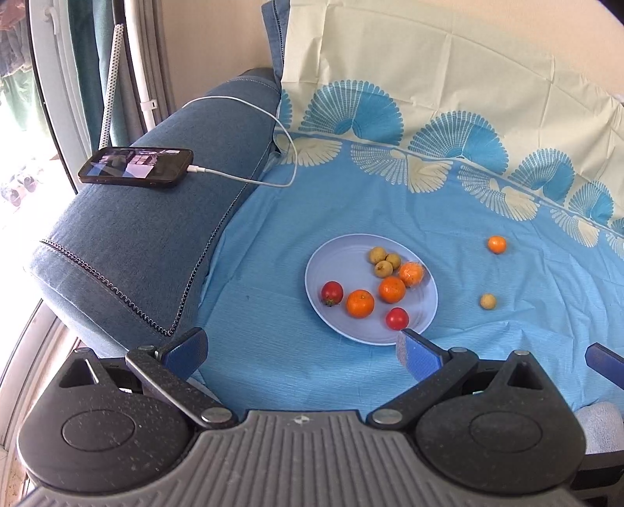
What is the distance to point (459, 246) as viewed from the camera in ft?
1.573

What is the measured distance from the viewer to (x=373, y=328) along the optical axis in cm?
36.6

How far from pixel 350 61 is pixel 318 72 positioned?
79 millimetres

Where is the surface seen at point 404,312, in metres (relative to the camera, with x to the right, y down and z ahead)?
(0.130, 0.068, 0.359)

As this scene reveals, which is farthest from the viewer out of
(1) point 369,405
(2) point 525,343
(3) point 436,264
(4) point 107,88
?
(4) point 107,88

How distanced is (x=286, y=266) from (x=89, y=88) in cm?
81.2

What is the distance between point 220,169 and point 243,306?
0.203 m

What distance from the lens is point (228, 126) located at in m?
0.454

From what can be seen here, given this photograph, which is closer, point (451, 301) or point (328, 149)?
point (451, 301)

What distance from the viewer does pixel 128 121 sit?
677 mm

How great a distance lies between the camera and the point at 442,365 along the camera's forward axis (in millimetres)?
90

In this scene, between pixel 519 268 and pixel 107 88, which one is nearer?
pixel 519 268

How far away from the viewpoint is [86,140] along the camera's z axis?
2.419ft

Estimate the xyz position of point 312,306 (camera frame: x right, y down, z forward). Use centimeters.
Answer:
(1.1, 6.1, 38.3)

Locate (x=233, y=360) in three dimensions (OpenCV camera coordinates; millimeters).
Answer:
(-86, 120, 328)

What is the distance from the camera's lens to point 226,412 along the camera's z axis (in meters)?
0.061

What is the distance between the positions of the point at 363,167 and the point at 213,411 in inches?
25.01

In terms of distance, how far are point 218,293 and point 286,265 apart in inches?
4.22

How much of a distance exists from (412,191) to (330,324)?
0.381 meters

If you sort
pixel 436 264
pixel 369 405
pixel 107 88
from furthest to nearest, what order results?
pixel 107 88 > pixel 436 264 > pixel 369 405

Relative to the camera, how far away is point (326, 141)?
2.215 feet

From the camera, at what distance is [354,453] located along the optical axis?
4.8 cm

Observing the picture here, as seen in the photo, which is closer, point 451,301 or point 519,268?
point 451,301
